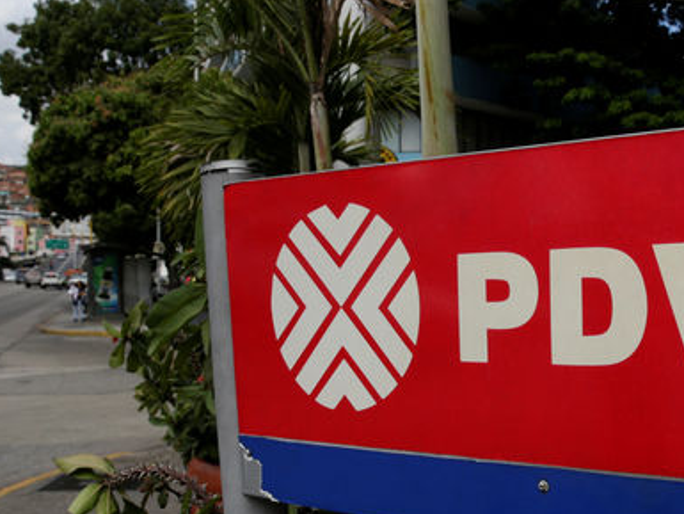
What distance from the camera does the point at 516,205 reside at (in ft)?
4.32

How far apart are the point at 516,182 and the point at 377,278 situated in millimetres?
288

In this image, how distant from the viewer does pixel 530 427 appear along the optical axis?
1296 mm

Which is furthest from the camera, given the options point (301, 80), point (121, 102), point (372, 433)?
point (121, 102)

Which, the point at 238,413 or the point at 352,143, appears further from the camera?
the point at 352,143

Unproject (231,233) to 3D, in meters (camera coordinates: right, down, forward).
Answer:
(-0.20, -0.04, 1.74)

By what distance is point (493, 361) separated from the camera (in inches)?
52.6

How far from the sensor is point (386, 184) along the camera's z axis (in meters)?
1.48

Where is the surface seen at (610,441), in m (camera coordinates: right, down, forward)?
(0.36, 0.25, 1.21)

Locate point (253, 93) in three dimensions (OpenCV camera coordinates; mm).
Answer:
(-338, -633, 3677)

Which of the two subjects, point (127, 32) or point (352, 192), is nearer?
point (352, 192)

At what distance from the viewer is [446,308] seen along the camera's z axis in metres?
1.39

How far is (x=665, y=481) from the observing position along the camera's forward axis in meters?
1.16

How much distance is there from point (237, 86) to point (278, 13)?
631mm

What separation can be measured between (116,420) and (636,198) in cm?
1057

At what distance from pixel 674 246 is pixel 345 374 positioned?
0.60m

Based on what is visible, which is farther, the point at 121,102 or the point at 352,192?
the point at 121,102

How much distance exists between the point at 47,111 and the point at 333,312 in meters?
28.1

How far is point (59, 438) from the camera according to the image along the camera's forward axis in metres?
9.89

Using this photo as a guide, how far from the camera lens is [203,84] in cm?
393

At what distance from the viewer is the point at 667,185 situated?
1.17 m

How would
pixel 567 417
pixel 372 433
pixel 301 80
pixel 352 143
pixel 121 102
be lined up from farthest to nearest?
pixel 121 102
pixel 352 143
pixel 301 80
pixel 372 433
pixel 567 417

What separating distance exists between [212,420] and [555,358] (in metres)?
2.70
